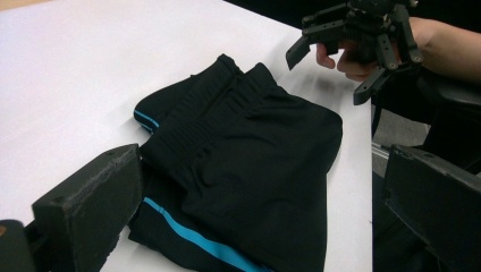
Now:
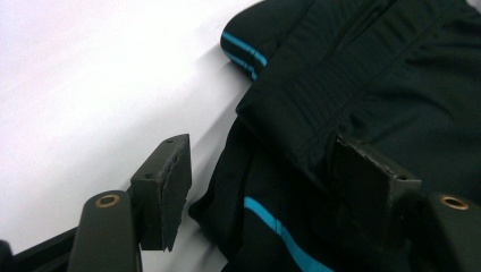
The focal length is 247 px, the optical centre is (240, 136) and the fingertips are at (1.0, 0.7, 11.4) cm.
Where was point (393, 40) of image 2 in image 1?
[236, 107]
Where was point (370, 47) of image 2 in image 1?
[222, 112]
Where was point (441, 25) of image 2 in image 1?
[263, 97]
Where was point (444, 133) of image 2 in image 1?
[268, 154]
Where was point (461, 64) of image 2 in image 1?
[277, 116]
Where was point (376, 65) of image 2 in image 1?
[226, 121]
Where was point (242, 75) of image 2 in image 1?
[149, 133]
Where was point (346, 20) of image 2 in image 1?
[212, 97]
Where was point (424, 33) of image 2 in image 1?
[254, 102]
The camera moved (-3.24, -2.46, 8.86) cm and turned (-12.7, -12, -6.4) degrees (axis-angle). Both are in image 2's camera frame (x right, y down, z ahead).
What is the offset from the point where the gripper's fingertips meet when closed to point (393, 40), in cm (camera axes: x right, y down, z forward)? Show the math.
Same point in image 1: (236, 107)
Lens distortion: small
Corrected for the turn = (236, 107) rotated by (12.7, 12, 6.4) degrees = (296, 50)
Disparity in x = 296 - 393 = -97 px
Pixels from centre = 296 - 240 = 56 px
Depth = (focal length * move right - pixels from centre * move ahead) / disparity = (247 * (-3.24) - 56 * 8.86) / (-97) = (-800.28 - 496.16) / (-97) = -1296.44 / (-97) = 13.4 cm
Right of the camera = (x - centre x) * depth / focal length = (393 - 240) * 13.4 / 247 = 8.3 cm
Down from the camera = (y - centre y) * depth / focal length = (40 - 136) * 13.4 / 247 = -5.2 cm
Offset = (right, down, depth) - fingertips = (8.3, -5.2, 13.4) - (1.0, 0.7, 11.4) = (7.3, -5.9, 2.0) cm
Between the fingers? no
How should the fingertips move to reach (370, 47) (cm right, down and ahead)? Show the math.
Same point in image 1: (222, 112)
Lens distortion: small
Corrected for the turn = (222, 112) rotated by (12.7, 12, 6.4) degrees = (281, 55)
Disparity in x = 281 - 370 = -89 px
Pixels from centre = 281 - 240 = 41 px
Depth = (focal length * move right - pixels from centre * move ahead) / disparity = (247 * (-3.24) - 41 * 8.86) / (-89) = (-800.28 - 363.26) / (-89) = -1163.54 / (-89) = 13.1 cm
Right of the camera = (x - centre x) * depth / focal length = (370 - 240) * 13.1 / 247 = 6.9 cm
Down from the camera = (y - centre y) * depth / focal length = (47 - 136) * 13.1 / 247 = -4.7 cm
Offset = (right, down, depth) - fingertips = (6.9, -4.7, 13.1) - (1.0, 0.7, 11.4) = (5.9, -5.4, 1.7) cm
Between the fingers? no
